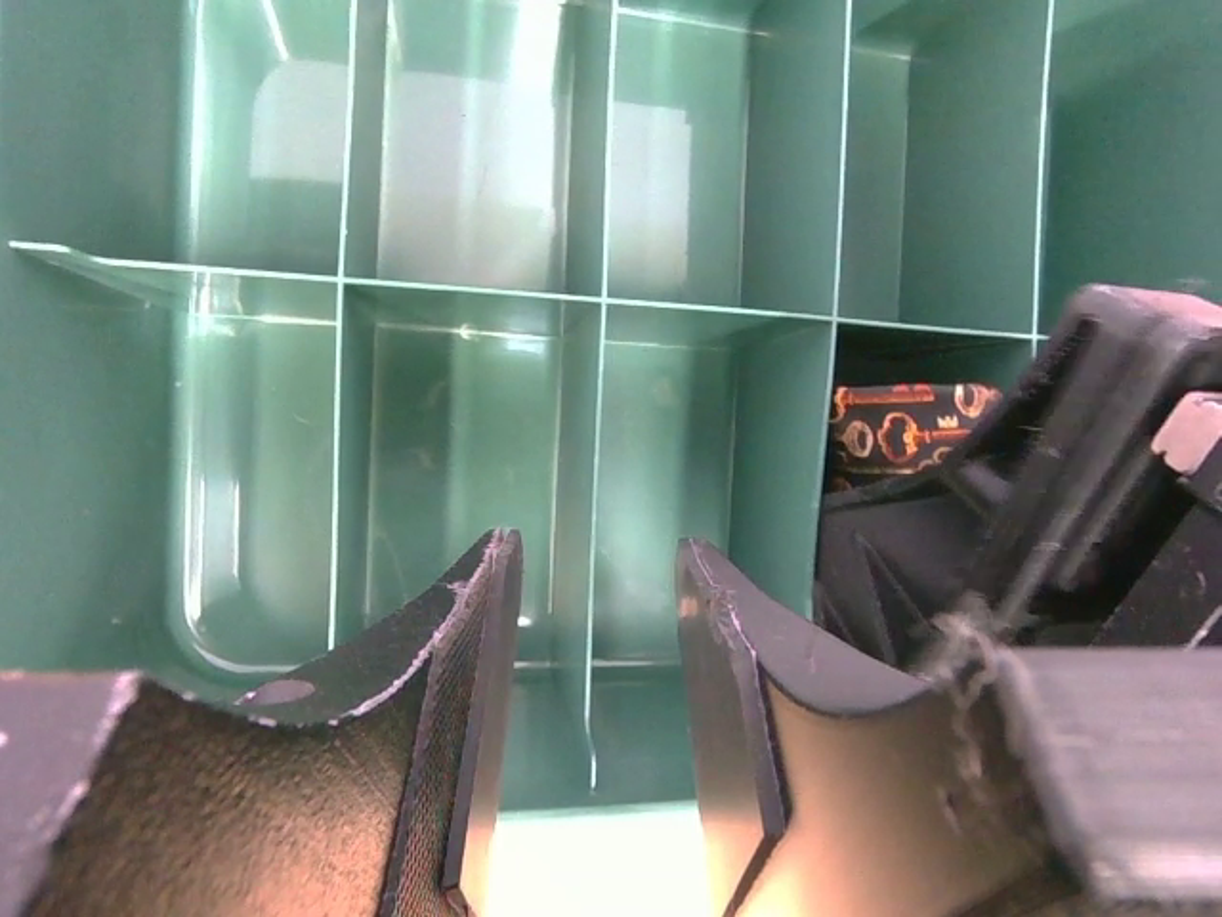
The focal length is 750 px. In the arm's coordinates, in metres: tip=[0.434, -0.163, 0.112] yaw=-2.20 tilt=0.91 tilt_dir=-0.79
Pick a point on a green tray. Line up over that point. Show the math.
Green tray: at (375, 281)
Going straight down, the gripper lands at: (537, 523)
Error right in the image ≈ -0.046 m
Error up in the image ≈ 0.059 m
Image right, in the arm's axes = (cos(yaw), sin(yaw)) = (cos(-2.20), sin(-2.20)) = (-0.589, -0.808)
Image up, in the arm's axes = (-sin(yaw), cos(yaw)) = (0.808, -0.589)
Move = error right * image right + error up * image up = -0.046 * (-0.589, -0.808) + 0.059 * (0.808, -0.589) = (0.075, 0.002) m
New position = tip + move = (0.434, -0.163) + (0.075, 0.002) = (0.509, -0.161) m
Length of the move = sqrt(0.075^2 + 0.002^2) = 0.075 m
Already lined up (within 0.02 m)? 0.075 >= 0.02, so no
